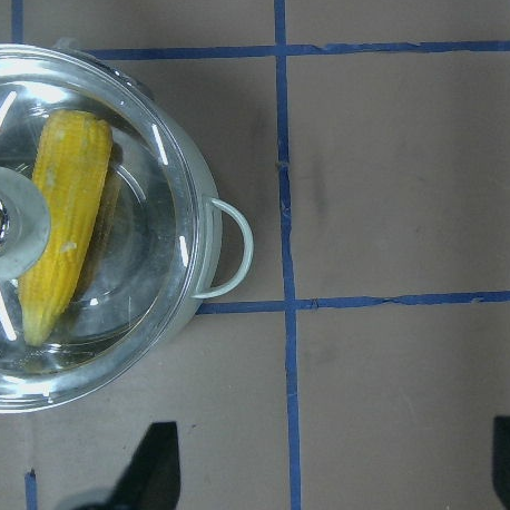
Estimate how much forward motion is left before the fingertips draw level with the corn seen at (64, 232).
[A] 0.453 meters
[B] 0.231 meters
B
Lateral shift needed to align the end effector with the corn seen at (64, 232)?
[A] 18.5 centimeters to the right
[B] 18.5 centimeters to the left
B
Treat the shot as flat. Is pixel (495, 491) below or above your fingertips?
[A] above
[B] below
B
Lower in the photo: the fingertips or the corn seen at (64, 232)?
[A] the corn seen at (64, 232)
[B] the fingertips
B
